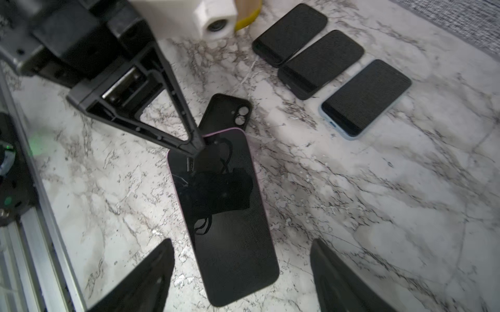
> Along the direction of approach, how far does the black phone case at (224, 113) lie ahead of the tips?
About 22.8 centimetres
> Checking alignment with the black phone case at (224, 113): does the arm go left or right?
Left
